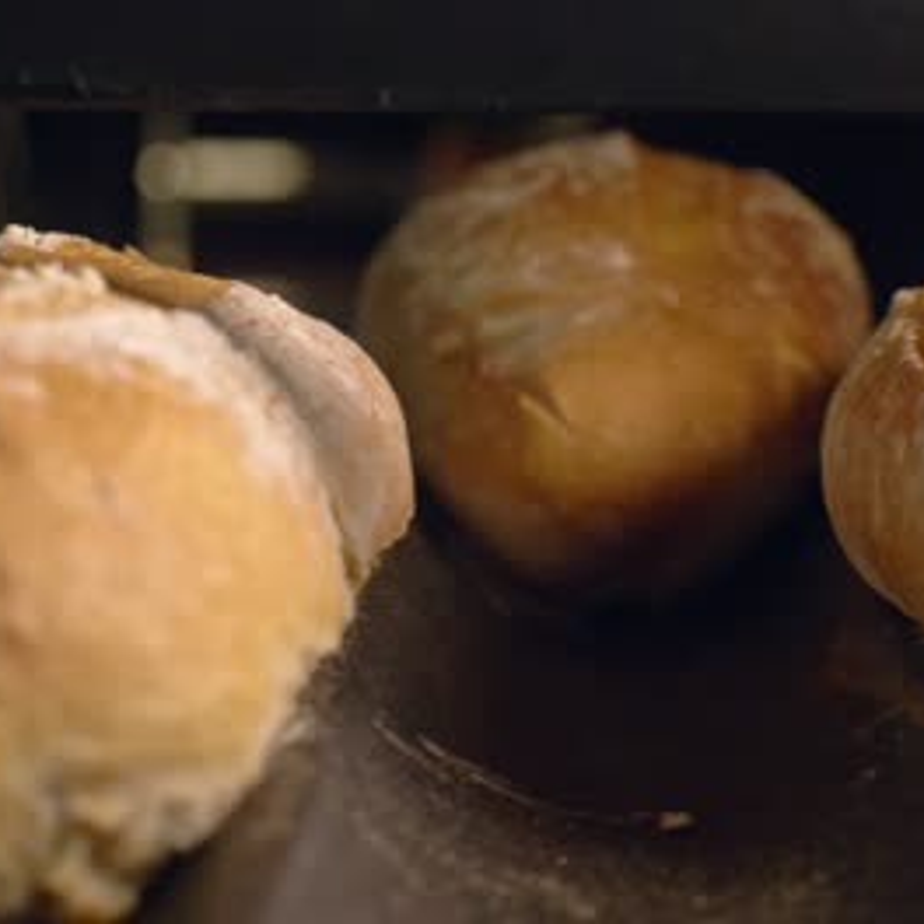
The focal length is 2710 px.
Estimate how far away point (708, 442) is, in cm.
55.2
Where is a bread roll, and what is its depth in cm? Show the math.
Location: (614, 355)
Edges: (383, 362), (862, 337)
Apparent size = √((862 - 383)² + (362 - 337)²) = 480 px
Actual size ≈ 10.0 cm
Distance = focal length · actual size / apparent size = 2710 · 10.0 / 480 = 56.5 cm
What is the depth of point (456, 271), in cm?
59.2
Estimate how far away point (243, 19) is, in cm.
46.9
